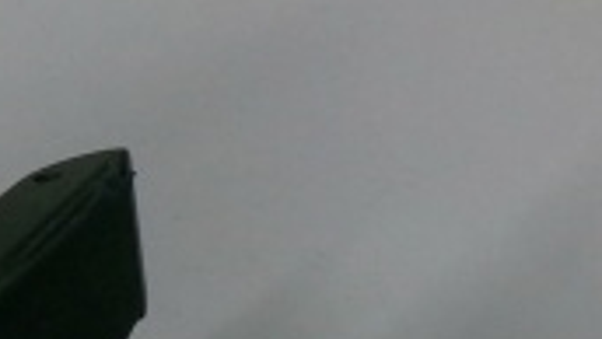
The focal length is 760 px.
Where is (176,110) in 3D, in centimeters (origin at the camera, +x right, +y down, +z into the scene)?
(-2.4, -1.2, 15.8)

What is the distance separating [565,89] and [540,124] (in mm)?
12

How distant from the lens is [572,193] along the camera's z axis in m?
0.14

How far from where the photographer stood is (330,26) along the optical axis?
0.558 ft

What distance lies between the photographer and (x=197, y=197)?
0.15 m

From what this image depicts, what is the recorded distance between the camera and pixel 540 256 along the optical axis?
0.14 meters

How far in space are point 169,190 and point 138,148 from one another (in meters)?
0.01

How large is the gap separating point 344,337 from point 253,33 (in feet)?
0.24

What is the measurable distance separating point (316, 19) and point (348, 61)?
0.047 feet

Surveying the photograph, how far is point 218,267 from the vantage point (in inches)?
5.43

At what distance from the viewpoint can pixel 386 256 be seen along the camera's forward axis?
0.453ft

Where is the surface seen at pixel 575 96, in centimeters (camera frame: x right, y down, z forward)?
(5.9, -1.6, 15.7)

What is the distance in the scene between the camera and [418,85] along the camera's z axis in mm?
160

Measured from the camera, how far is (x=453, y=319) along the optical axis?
0.13m

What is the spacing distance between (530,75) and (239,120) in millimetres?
63

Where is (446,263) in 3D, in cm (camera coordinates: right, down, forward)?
(2.7, 1.7, 13.7)

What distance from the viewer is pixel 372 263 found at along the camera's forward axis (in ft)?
0.45
